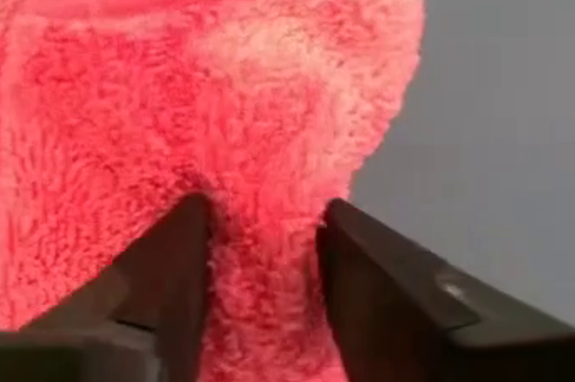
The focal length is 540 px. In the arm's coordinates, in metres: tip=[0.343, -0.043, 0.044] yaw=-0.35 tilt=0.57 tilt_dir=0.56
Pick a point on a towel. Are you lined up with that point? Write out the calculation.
Towel: at (260, 262)
Spot straight below the gripper: (261, 224)
Gap right in the picture ≈ 0.000 m
Gap up in the picture ≈ -0.008 m
Picture right, in the arm's axes = (cos(yaw), sin(yaw)) = (cos(-0.35), sin(-0.35)) = (0.939, -0.343)
Picture up, in the arm's axes = (-sin(yaw), cos(yaw)) = (0.343, 0.939)
Move = gap right × picture right + gap up × picture up = 0.000 × (0.939, -0.343) + (-0.008) × (0.343, 0.939) = (-0.003, -0.008) m
Goal = tip + move = (0.343, -0.043) + (-0.003, -0.008) = (0.340, -0.051) m
Length of the move = √((-0.003)² + (-0.008)²) = 0.009 m
Lined up (within 0.02 m)? 0.009 < 0.02, so yes
